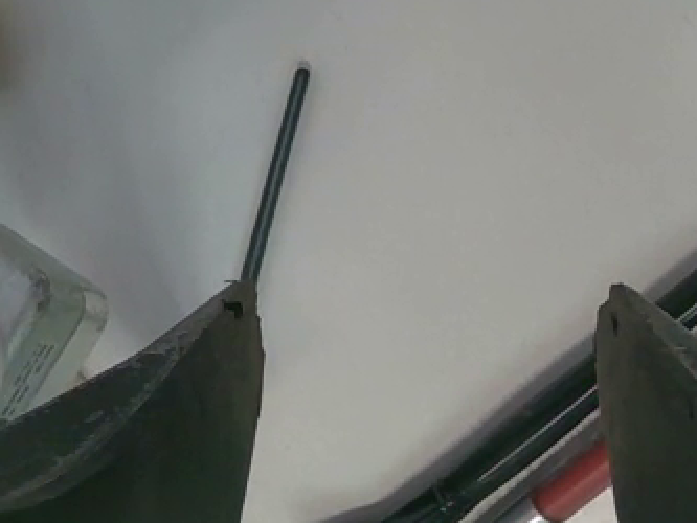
- Of pixel column 231, row 239 and pixel column 497, row 277, which one is farther from the camera?
= pixel column 231, row 239
- For this image, is the camera closer to pixel column 302, row 304 or not, when compared with pixel column 578, row 252? Answer yes or no.
= no
- Is pixel column 51, row 157 in excess of 20 centimeters from the lens? Answer yes or no.
= yes
- Depth reading at pixel column 461, row 473? Answer in cm. Number only.
= 28
